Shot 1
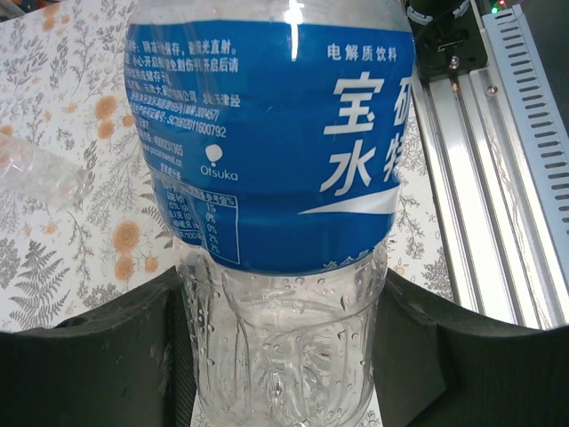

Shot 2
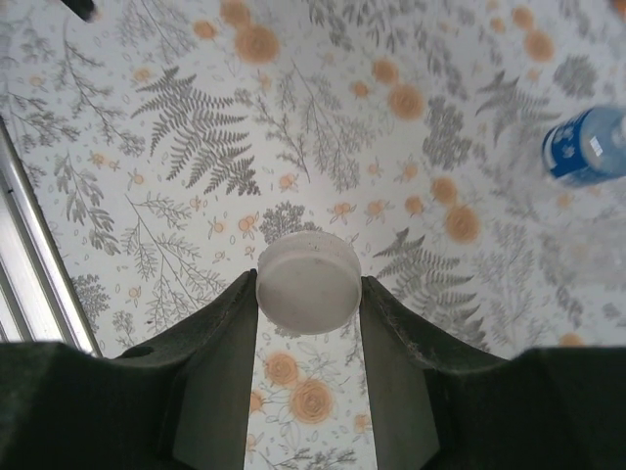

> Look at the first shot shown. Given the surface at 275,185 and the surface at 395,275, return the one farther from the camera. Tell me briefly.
The surface at 395,275, it's more distant.
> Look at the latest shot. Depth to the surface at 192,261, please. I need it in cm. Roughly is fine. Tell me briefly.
Around 36cm.
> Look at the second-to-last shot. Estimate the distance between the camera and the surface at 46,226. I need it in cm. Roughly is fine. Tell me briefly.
About 49cm.
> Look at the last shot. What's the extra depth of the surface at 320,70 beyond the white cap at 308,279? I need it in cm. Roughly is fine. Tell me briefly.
Roughly 27cm farther from the camera.
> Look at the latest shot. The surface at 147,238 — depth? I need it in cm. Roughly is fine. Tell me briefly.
36cm.
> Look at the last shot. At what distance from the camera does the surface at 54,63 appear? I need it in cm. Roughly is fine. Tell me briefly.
37cm from the camera.
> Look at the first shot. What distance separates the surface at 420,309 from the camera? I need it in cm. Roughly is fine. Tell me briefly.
Roughly 8cm from the viewpoint.
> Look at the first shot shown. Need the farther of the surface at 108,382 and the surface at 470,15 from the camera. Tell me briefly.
I'd go with the surface at 470,15.
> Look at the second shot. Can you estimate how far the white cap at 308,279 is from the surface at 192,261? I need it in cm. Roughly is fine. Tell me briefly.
25cm or so.
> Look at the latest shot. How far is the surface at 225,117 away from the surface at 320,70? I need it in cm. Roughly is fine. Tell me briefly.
Looks like 12cm.
